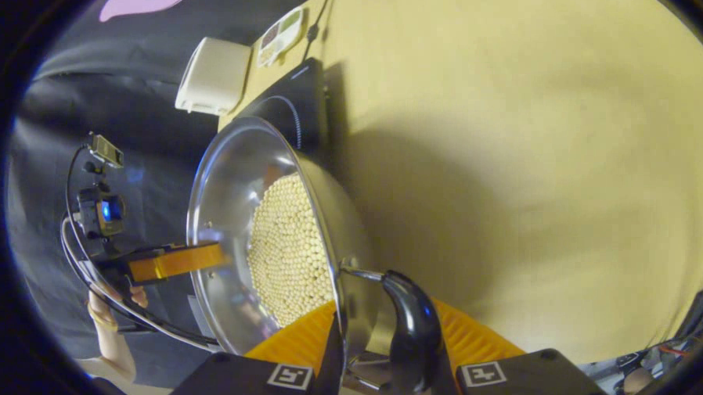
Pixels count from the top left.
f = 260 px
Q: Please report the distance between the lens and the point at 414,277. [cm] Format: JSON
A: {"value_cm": 26.7}
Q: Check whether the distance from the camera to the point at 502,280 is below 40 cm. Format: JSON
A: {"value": true}
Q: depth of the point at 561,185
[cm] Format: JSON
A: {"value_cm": 16.3}
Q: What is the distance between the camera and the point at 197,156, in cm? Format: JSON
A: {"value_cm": 79.1}
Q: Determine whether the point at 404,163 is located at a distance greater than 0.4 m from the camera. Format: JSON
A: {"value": false}
